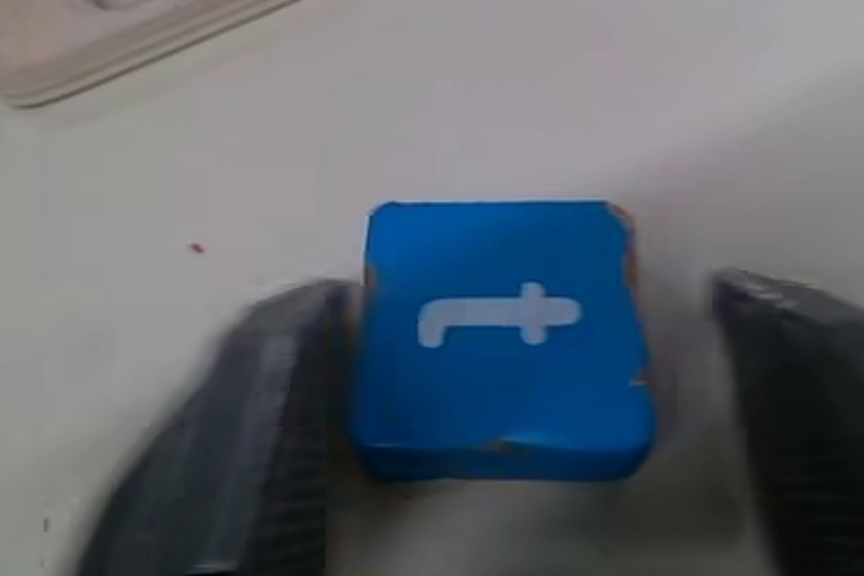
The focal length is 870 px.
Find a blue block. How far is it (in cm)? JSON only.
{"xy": [502, 348], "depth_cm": 9.4}
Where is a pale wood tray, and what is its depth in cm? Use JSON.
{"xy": [62, 7], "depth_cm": 12.8}
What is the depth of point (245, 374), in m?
0.080
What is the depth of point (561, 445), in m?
0.088
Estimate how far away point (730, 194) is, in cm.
11.3
